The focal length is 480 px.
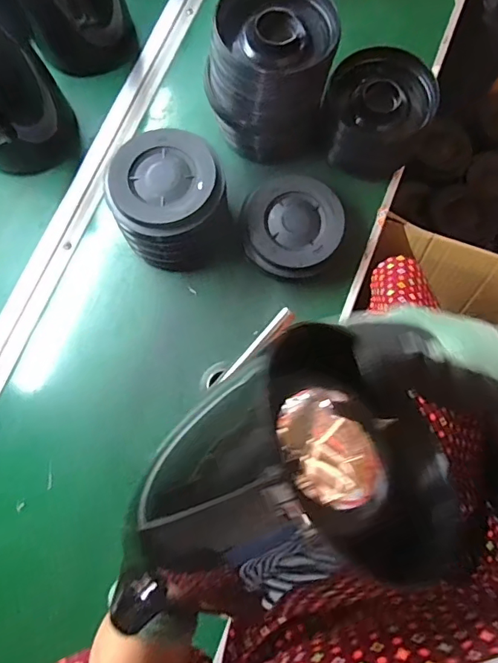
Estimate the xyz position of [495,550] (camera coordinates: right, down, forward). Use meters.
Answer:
(0.219, 0.193, 0.444)

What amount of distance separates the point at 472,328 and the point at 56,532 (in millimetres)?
462

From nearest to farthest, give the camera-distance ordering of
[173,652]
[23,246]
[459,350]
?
[459,350] → [173,652] → [23,246]

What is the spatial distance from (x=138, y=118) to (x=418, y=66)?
34.4cm

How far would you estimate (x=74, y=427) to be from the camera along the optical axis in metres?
0.545

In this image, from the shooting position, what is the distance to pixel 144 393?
54.3 cm

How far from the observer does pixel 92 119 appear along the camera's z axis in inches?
25.27

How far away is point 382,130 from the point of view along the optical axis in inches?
21.83

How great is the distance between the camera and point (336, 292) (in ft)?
1.818

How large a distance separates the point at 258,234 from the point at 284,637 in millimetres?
368

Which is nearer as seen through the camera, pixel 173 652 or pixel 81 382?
pixel 173 652

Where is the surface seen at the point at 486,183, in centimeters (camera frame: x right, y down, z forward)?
(43.7, -27.4, 86.7)

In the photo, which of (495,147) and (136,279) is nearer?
(136,279)

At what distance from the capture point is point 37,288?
0.569 meters

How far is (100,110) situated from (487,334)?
59.0 cm

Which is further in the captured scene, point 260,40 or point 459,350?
point 260,40

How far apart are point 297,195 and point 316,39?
0.521 feet

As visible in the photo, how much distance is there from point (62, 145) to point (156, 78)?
15.0 cm

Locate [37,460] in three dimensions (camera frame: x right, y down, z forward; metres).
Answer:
(-0.233, 0.140, 0.542)

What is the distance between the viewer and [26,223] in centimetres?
60.9

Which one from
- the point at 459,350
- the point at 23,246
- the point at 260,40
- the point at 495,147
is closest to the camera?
the point at 459,350

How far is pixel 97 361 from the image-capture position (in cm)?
55.5

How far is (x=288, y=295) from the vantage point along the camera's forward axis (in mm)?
551
